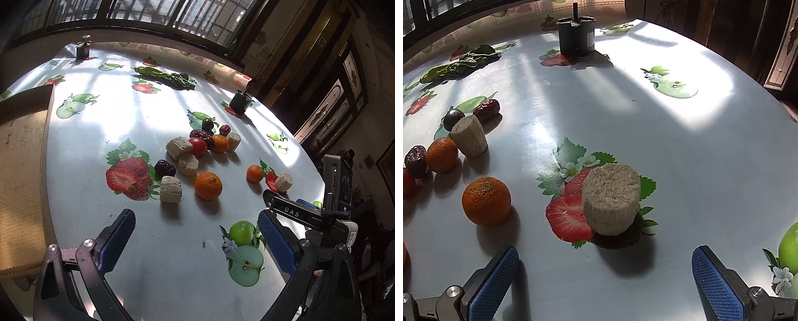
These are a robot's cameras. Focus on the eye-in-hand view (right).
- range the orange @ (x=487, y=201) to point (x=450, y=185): 7.0 centimeters
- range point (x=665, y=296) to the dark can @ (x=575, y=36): 33.2 centimeters
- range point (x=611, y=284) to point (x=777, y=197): 14.9 centimeters
